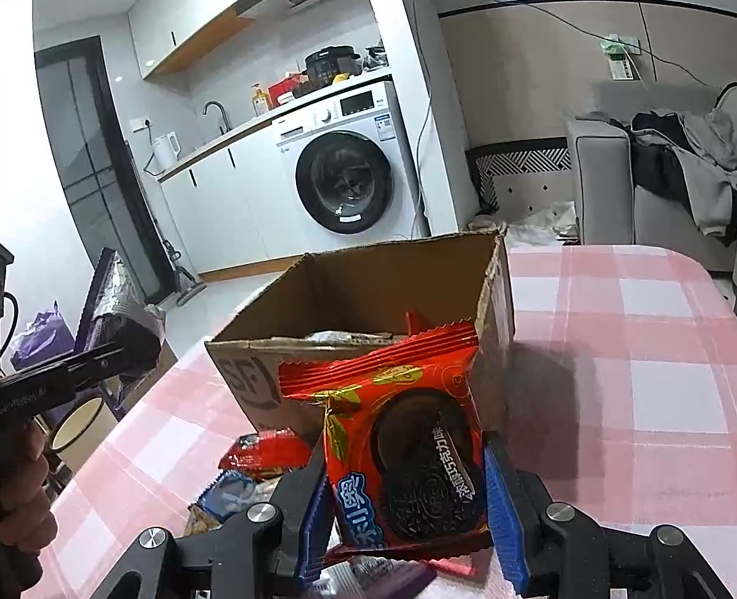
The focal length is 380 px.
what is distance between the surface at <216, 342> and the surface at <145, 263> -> 294.9 cm
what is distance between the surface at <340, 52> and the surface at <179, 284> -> 215.8 cm
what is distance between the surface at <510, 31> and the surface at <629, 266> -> 202.3 cm
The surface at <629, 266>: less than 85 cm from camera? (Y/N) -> Y
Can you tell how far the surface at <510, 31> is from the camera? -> 167.8 cm
